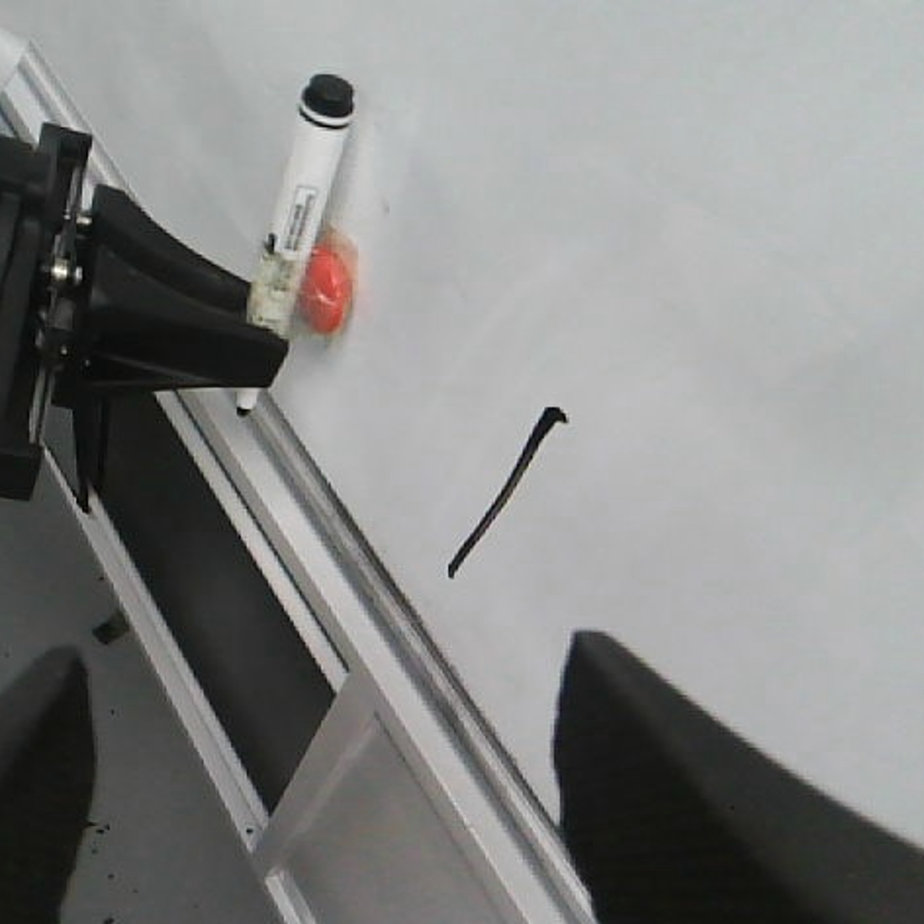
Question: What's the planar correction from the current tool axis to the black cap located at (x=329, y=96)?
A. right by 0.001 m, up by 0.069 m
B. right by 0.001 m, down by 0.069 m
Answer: A

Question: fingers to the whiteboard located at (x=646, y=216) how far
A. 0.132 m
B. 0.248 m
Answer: A

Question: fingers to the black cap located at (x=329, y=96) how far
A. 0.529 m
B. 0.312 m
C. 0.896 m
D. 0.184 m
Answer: D

